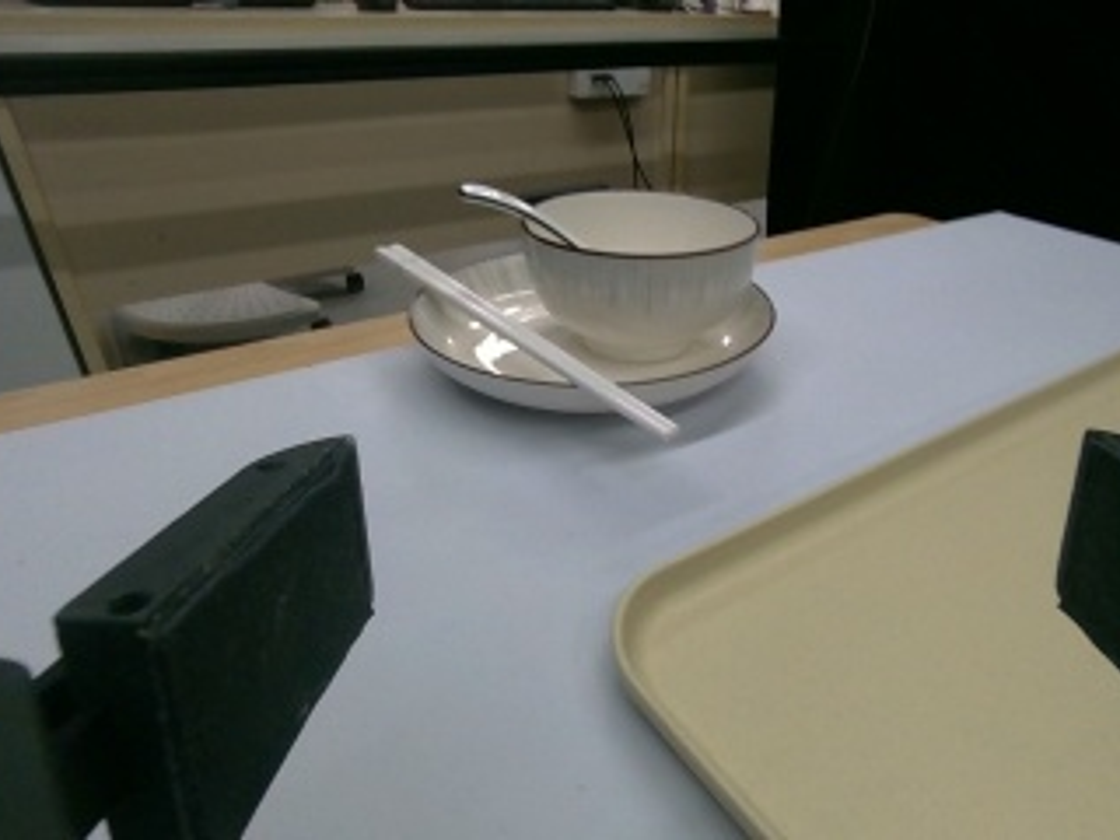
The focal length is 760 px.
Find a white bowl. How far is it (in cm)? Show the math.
Location: (642, 288)
Edge pixels: (533, 274), (750, 274)
Apparent span = 750 - 533 = 217 px
Real span ~ 9.9 cm
Distance = focal length * real span / apparent span = 760 * 9.9 / 217 = 34.7 cm
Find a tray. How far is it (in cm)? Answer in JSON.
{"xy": [866, 677], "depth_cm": 21.5}
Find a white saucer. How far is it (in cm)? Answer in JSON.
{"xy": [687, 379], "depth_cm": 31.9}
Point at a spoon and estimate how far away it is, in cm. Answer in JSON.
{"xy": [477, 194], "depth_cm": 34.8}
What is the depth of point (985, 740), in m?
0.198
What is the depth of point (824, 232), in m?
0.669
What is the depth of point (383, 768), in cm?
18.9
